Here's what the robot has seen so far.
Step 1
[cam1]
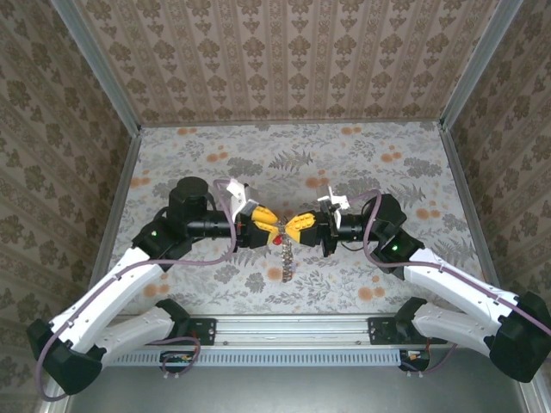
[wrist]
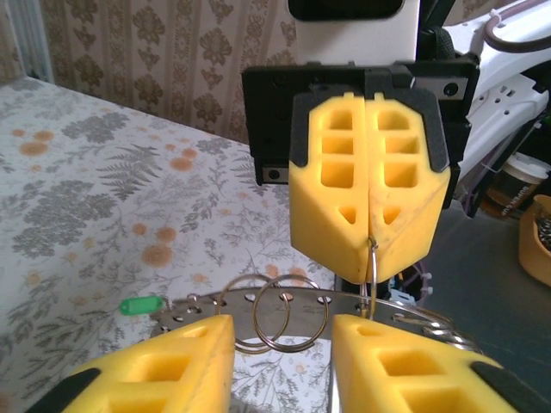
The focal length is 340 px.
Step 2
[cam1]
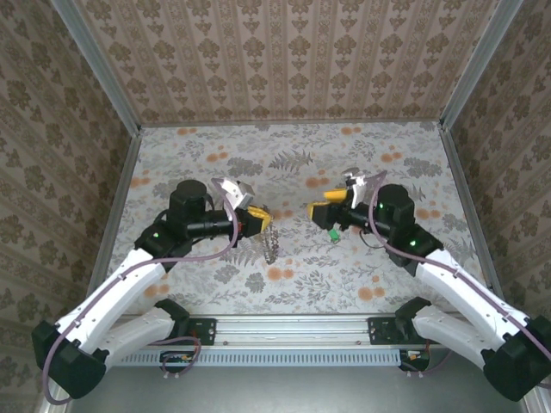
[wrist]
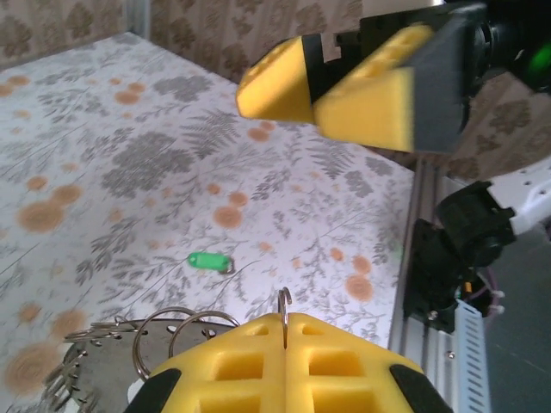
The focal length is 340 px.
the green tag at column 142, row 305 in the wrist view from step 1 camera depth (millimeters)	399
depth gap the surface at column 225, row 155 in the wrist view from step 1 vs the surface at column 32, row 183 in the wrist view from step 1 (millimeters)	178
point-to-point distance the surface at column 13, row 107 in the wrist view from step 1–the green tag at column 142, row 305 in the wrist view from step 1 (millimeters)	503
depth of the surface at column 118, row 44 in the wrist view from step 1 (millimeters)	708
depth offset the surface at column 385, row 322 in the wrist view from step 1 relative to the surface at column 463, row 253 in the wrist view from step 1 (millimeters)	-529
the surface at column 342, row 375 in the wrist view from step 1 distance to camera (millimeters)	88
